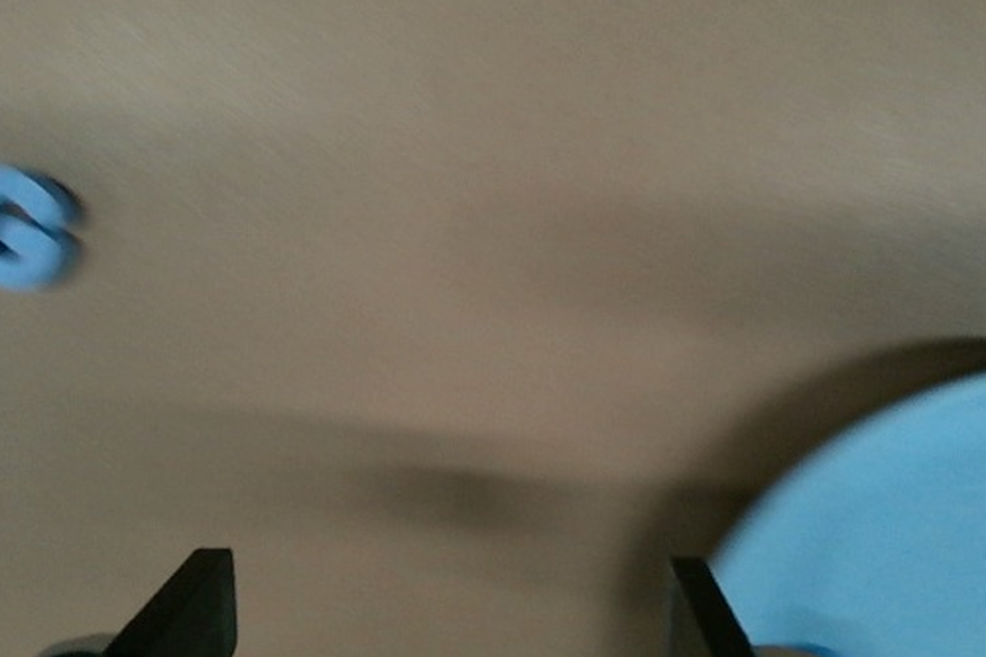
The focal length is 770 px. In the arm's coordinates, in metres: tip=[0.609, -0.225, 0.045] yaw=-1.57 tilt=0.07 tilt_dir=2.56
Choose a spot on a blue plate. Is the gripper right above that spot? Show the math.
Blue plate: pixel (939, 551)
Spot straight below the gripper: (468, 500)
Gap right in the picture ≈ 0.128 m
Gap up in the picture ≈ -0.013 m
Picture right, in the arm's axes = (cos(yaw), sin(yaw)) = (cos(-1.57), sin(-1.57)) = (0.001, -1.000)
Picture up, in the arm's axes = (-sin(yaw), cos(yaw)) = (1.000, 0.001)
Move = gap right * picture right + gap up * picture up = 0.128 * (0.001, -1.000) + (-0.013) * (1.000, 0.001) = (-0.013, -0.128) m
Target = tip + move = (0.609, -0.225) + (-0.013, -0.128) = (0.596, -0.353) m
Length of the move = sqrt((-0.013)^2 + (-0.128)^2) = 0.129 m
Lined up (within 0.02 m)? 0.129 >= 0.02, so no
